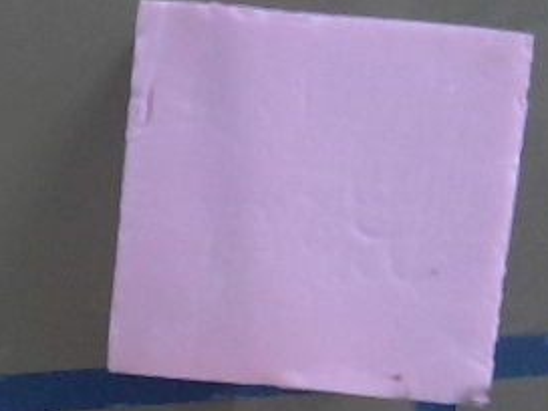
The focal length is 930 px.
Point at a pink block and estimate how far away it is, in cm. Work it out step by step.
Location: (325, 162)
Opposite edges: (124, 183), (511, 219)
Apparent span = √((511 - 124)² + (219 - 183)²) = 389 px
Physical span ≈ 6.1 cm
Distance from the camera = focal length · physical span / apparent span = 930 · 6.1 / 389 = 14.6 cm
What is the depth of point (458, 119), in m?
0.14
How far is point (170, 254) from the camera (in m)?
0.15
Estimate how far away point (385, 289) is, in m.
0.15
